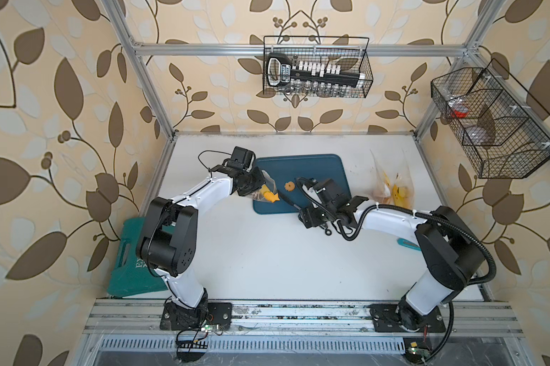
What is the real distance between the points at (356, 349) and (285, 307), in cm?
21.6
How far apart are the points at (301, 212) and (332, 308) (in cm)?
29.3
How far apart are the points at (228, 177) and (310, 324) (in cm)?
48.6
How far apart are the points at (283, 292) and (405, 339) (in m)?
0.354
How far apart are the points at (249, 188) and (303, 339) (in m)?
0.450
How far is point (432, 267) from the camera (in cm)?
48.9
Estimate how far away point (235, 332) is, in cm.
73.1
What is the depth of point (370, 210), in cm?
61.3
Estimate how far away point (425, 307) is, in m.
0.607
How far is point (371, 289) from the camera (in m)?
0.807
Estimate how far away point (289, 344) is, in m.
0.716
